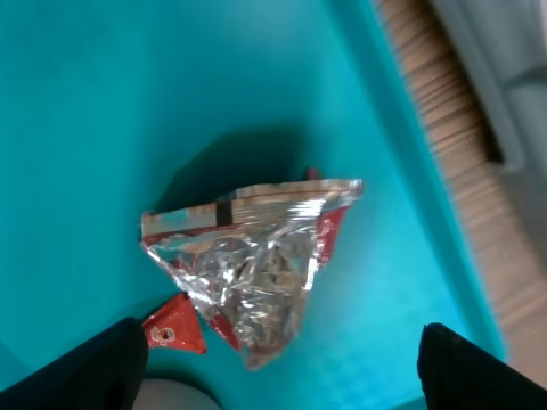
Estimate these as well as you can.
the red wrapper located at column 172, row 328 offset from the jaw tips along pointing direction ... 9.6cm
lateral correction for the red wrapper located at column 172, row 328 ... Left
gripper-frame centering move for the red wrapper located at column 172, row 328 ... 6.6cm left, 9.1cm down
